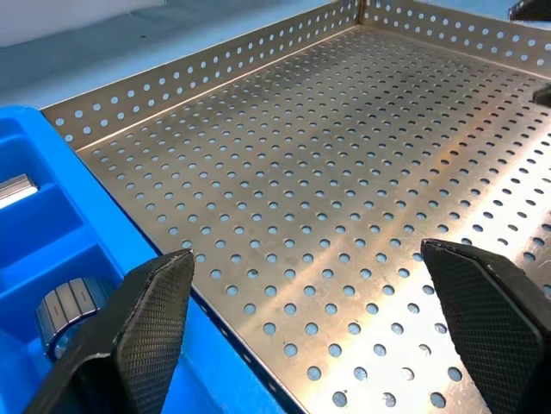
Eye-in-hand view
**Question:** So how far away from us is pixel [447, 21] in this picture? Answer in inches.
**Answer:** 15.4 inches

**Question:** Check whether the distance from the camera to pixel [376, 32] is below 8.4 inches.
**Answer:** no

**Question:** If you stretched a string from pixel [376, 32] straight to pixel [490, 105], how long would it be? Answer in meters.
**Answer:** 0.198 meters

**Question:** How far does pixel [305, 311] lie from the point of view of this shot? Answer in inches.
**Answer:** 7.1 inches

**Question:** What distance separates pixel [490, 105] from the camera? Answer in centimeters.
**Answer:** 31.6 centimeters

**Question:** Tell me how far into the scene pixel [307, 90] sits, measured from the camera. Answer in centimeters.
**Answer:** 34.3 centimeters

